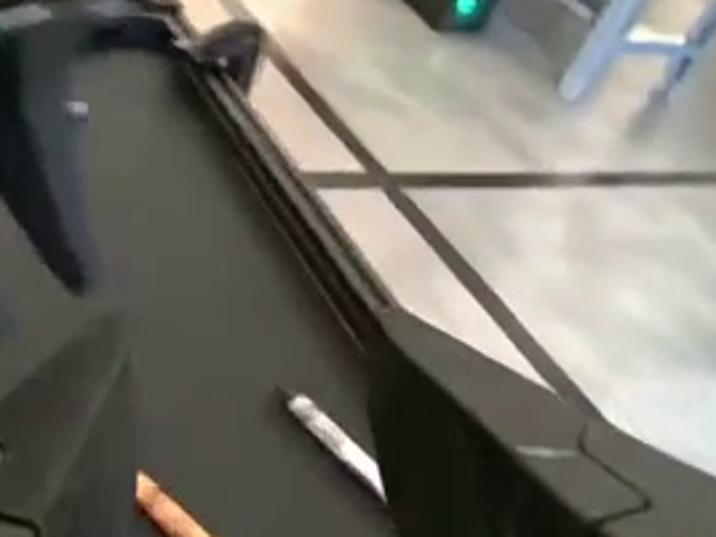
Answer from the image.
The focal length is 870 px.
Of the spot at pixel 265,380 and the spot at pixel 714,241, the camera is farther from the spot at pixel 714,241.
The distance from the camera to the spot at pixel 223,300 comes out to 0.414 m.
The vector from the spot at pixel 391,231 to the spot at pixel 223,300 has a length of 1.672 m.
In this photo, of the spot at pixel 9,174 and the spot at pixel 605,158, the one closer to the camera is the spot at pixel 9,174.
